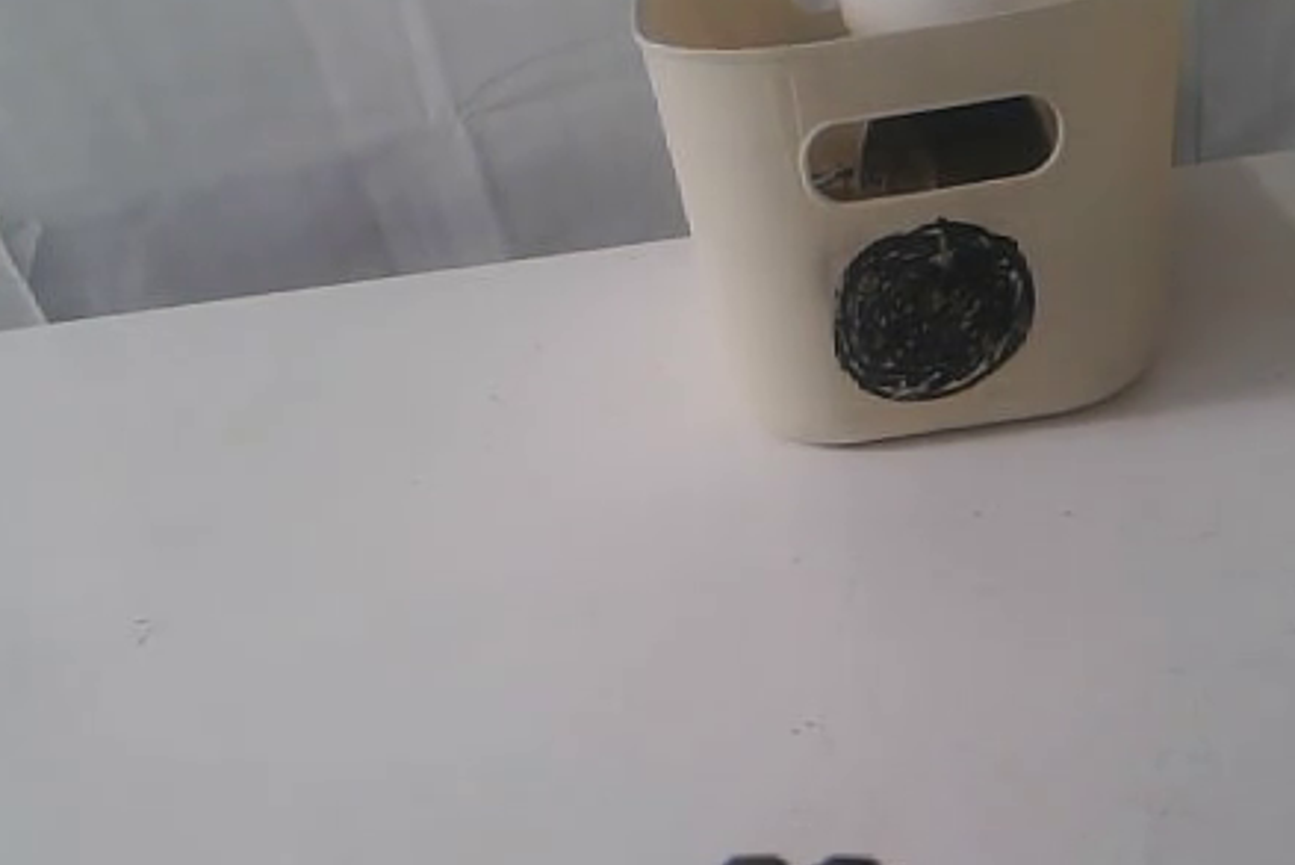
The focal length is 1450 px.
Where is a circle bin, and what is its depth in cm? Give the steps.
Pixel: (969, 278)
Endpoints: (682, 187), (1169, 187)
Size in pixels = 1169 − 682 = 487 px
True size ≈ 15.8 cm
Depth = focal length × true size ÷ size in pixels = 1450 × 15.8 ÷ 487 = 47.0 cm
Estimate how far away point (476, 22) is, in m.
0.717
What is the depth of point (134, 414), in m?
0.631
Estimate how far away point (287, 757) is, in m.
0.416
